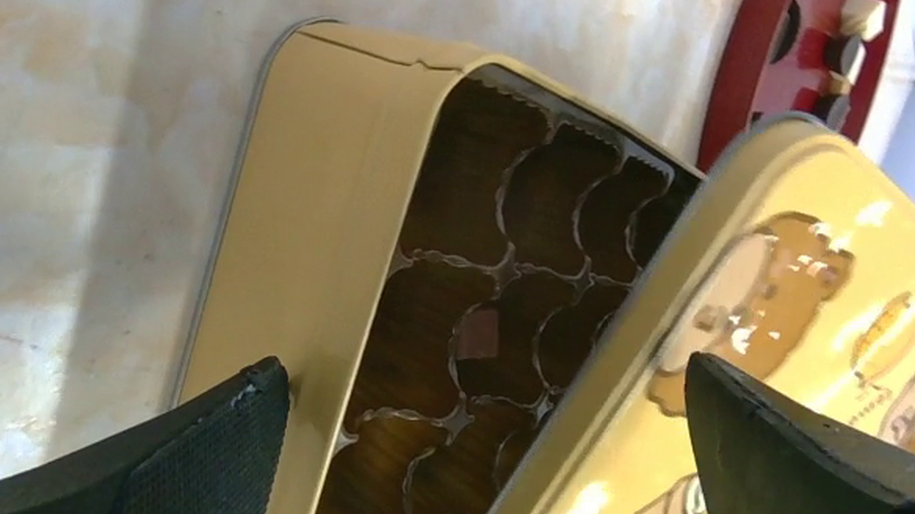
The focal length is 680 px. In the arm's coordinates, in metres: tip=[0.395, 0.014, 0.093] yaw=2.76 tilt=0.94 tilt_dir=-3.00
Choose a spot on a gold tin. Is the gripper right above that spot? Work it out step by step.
Gold tin: pixel (810, 282)
Spot straight below the gripper: (283, 275)
Gap right in the image ~ 0.069 m
Gap up in the image ~ 0.010 m
Image right, in the arm's axes = (cos(yaw), sin(yaw)) = (cos(2.76), sin(2.76)) = (-0.928, 0.372)
Image up, in the arm's axes = (-sin(yaw), cos(yaw)) = (-0.372, -0.928)
Move = gap right * image right + gap up * image up = 0.069 * (-0.928, 0.372) + 0.010 * (-0.372, -0.928) = (-0.068, 0.016) m
New position = tip + move = (0.395, 0.014) + (-0.068, 0.016) = (0.327, 0.030) m
Distance to move = sqrt((-0.068)**2 + 0.016**2) = 0.070 m
Lined up (within 0.02 m)? 0.070 >= 0.02, so no
